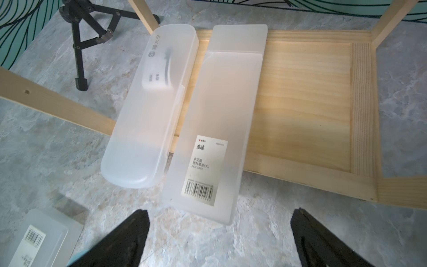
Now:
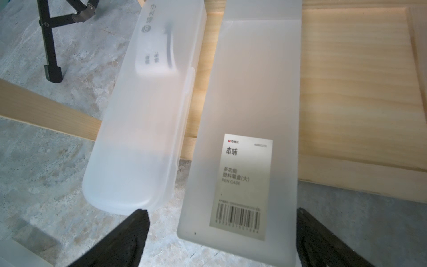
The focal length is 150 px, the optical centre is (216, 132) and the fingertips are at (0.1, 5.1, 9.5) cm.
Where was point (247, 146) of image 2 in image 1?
[210, 144]
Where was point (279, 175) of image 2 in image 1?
[229, 164]
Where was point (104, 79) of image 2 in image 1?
[119, 88]
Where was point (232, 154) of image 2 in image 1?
[200, 149]
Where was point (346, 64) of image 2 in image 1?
[298, 86]
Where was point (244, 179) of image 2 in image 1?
[206, 166]
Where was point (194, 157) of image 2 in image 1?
[175, 150]
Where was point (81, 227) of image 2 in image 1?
[103, 198]
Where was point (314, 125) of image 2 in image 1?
[268, 132]
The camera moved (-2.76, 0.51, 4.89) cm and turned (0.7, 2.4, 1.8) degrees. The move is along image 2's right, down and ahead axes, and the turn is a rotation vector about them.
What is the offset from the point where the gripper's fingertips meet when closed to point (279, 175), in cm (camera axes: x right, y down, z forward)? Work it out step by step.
Same point in image 1: (229, 164)
Lens distortion: small
With the camera's turn undone = (229, 164) rotated by (-0.7, -2.4, -1.8) degrees = (224, 165)
Parallax in x = 224 - 279 = -55 px
Pixels from centre = 224 - 216 = 8 px
Depth = (focal length * move right - pixels from centre * move ahead) / parallax = (150 * (-2.76) - 8 * 4.89) / (-55) = (-414 - 39.12) / (-55) = -453.12 / (-55) = 8.2 cm
Right of the camera ≈ 3.5 cm
Down from the camera ≈ 2.2 cm
From the fingertips = (right, down, depth) - fingertips = (3.5, 2.2, 8.2) - (0.1, 5.1, 9.5) = (3.4, -2.9, -1.3) cm
Would the fingertips close on that exact spot? no
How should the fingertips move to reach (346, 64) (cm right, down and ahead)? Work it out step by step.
Same point in image 1: (298, 86)
Lens distortion: small
With the camera's turn undone = (298, 86) rotated by (-0.7, -2.4, -1.8) degrees = (288, 87)
Parallax in x = 288 - 346 = -58 px
Pixels from centre = 288 - 216 = 72 px
Depth = (focal length * move right - pixels from centre * move ahead) / parallax = (150 * (-2.76) - 72 * 4.89) / (-58) = (-414 - 352.08) / (-58) = -766.08 / (-58) = 13.2 cm
Right of the camera ≈ 11.4 cm
Down from the camera ≈ -5.5 cm
From the fingertips = (right, down, depth) - fingertips = (11.4, -5.5, 13.2) - (0.1, 5.1, 9.5) = (11.3, -10.6, 3.7) cm
Would the fingertips close on that exact spot? no
